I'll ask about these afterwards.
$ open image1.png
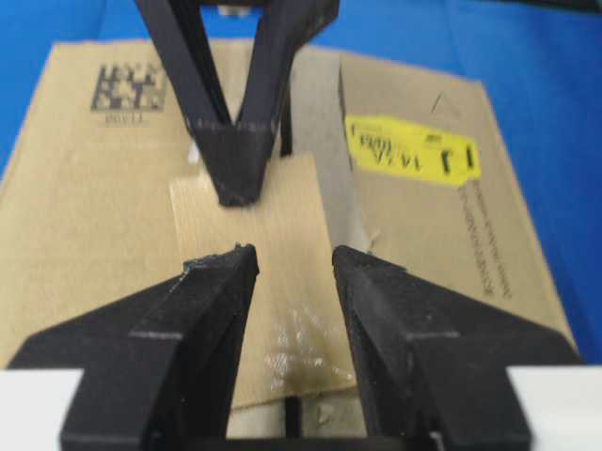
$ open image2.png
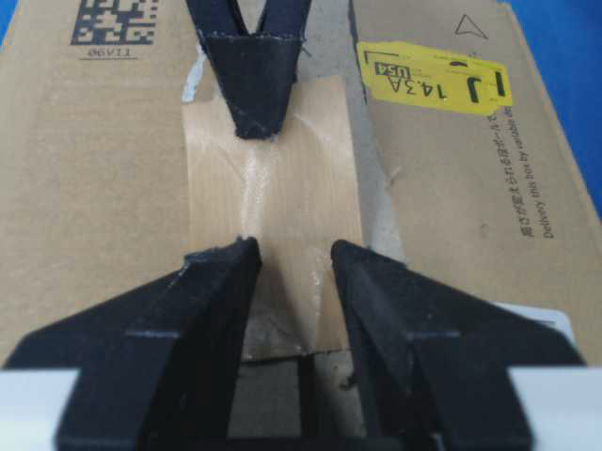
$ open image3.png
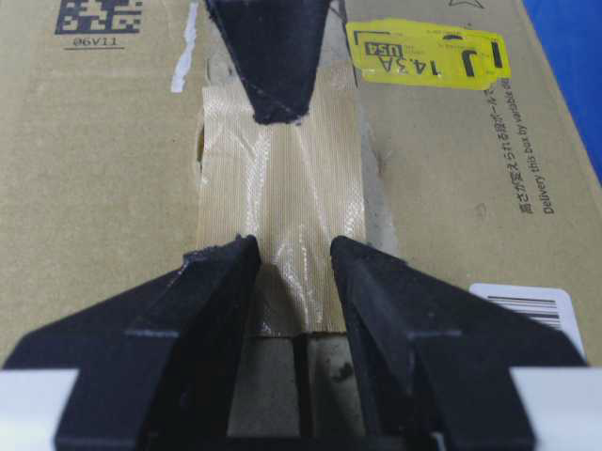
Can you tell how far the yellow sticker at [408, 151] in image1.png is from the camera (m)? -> 0.262 meters
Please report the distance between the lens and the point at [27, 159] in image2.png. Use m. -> 0.196 meters
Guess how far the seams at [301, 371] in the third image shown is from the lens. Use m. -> 0.161 meters
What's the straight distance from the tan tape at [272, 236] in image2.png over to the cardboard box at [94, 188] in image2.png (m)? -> 0.059 meters
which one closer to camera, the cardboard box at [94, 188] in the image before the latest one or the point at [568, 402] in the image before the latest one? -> the point at [568, 402] in the image before the latest one
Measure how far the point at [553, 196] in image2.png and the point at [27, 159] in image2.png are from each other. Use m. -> 0.176 meters
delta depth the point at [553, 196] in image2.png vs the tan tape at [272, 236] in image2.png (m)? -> 0.032 meters
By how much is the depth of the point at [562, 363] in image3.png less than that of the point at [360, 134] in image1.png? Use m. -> 0.175 meters
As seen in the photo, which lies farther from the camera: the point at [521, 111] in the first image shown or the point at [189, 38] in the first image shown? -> the point at [521, 111] in the first image shown
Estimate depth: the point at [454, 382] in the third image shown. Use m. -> 0.083 meters
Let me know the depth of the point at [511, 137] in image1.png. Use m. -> 0.457 meters
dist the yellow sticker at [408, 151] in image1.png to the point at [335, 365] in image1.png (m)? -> 0.112 meters
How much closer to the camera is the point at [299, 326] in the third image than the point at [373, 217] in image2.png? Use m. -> 0.028 meters
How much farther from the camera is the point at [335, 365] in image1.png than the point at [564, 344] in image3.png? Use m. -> 0.095 meters
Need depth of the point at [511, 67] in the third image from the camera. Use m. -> 0.230 meters
